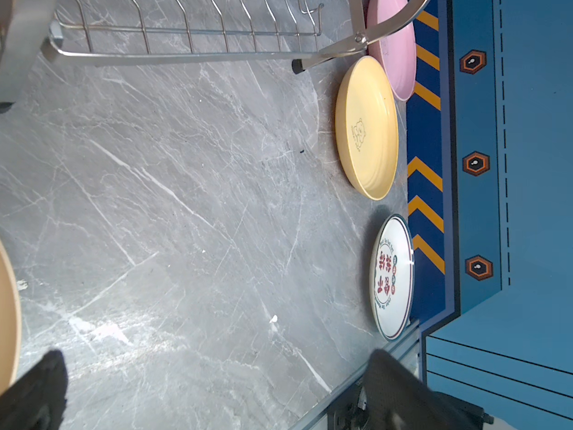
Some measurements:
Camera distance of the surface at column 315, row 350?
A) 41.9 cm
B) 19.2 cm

A

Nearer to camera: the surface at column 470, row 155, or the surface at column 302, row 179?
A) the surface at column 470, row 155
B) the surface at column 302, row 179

B

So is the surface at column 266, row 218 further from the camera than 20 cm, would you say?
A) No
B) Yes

B

